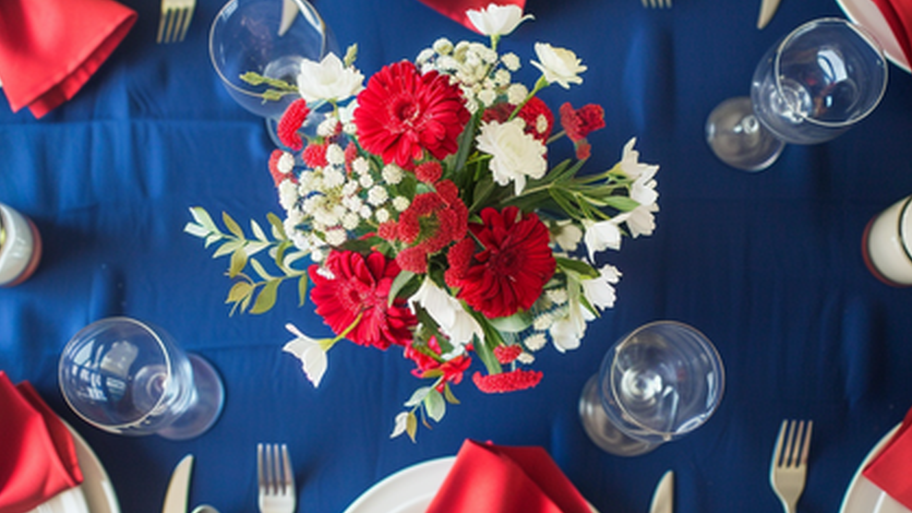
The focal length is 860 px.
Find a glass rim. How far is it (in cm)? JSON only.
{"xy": [856, 31], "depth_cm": 67.8}
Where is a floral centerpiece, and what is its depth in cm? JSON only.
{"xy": [439, 215], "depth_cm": 46.6}
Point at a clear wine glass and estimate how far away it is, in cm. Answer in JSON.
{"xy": [801, 94], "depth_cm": 71.9}
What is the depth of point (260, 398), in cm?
72.1
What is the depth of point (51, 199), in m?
0.72
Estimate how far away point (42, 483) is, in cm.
67.5
